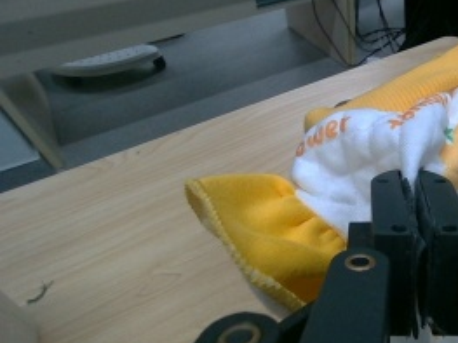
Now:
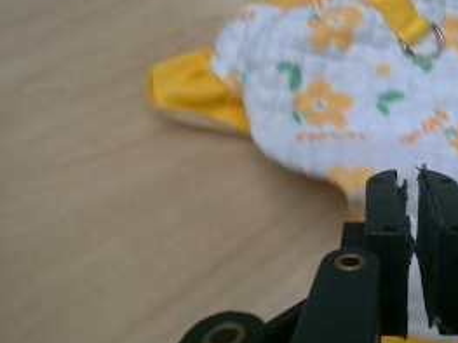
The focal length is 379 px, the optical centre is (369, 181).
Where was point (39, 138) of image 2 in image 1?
[161, 317]
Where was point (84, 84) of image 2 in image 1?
[194, 270]
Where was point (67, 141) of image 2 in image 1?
[181, 322]
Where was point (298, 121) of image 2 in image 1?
hidden
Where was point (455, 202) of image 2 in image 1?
on the gripper
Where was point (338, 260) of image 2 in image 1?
on the gripper
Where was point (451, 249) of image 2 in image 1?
on the gripper
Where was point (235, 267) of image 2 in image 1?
out of view
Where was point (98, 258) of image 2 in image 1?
out of view
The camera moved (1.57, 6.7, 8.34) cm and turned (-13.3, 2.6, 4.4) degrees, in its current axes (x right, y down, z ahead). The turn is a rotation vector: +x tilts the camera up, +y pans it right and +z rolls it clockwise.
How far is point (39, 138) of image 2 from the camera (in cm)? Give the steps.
In image 1: (161, 317)
Lens distortion: small
Without the rotation = (161, 317) rotated by (13.3, -2.6, -4.4) degrees = (159, 241)
Shift in x = 159 - 39 = 120 px
Pixels from centre = 159 - 369 = -210 px
Depth = (focal length * move right - pixels from centre * move ahead) / shift = (379 * 1.57 - (-210) * 8.34) / 120 = (595.03 - (-1751.4)) / 120 = 2346.43 / 120 = 19.6 cm
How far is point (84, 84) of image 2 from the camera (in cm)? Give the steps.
In image 1: (194, 270)
Lens distortion: small
Without the rotation = (194, 270) rotated by (13.3, -2.6, -4.4) degrees = (182, 195)
Shift in y = 195 - 84 = 111 px
Pixels from centre = 195 - 181 = 14 px
Depth = (focal length * move down - pixels from centre * move ahead) / shift = (379 * 6.7 - 14 * 8.34) / 111 = (2539.3 - 116.76) / 111 = 2422.54 / 111 = 21.8 cm
